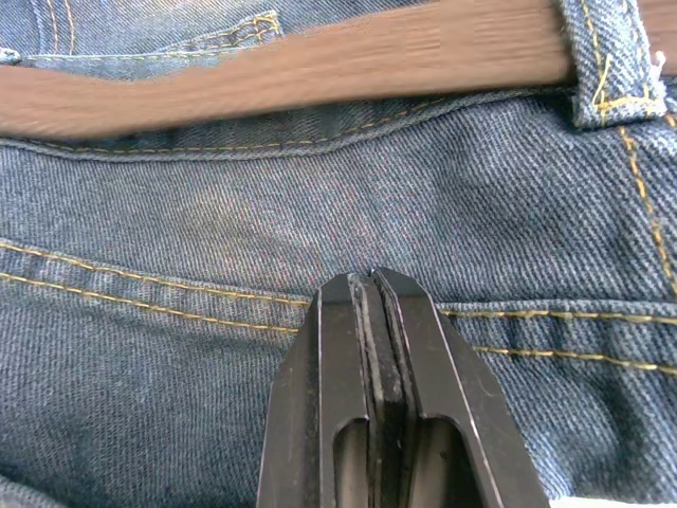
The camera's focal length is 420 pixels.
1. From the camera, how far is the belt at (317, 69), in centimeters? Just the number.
10
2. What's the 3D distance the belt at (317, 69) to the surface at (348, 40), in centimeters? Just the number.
1
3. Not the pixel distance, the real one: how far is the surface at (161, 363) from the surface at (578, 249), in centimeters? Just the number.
10
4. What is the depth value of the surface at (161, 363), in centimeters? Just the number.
10
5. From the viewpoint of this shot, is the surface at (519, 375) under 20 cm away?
Yes
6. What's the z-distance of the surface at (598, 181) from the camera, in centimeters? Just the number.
8
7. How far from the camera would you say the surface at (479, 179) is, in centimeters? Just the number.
9
